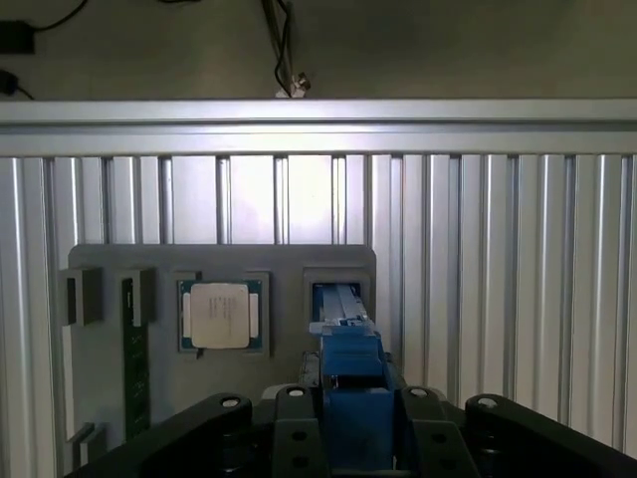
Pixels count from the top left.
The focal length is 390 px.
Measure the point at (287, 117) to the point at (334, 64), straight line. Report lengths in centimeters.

I get 91.2 centimeters.

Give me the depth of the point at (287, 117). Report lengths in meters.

The camera is 0.264 meters from the point at (287, 117).

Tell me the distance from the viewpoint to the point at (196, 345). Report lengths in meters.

Looks like 0.250 meters.

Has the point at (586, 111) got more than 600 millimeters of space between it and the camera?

no

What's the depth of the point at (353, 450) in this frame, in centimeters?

Estimated at 11.4 centimeters.

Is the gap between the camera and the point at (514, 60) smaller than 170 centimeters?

yes

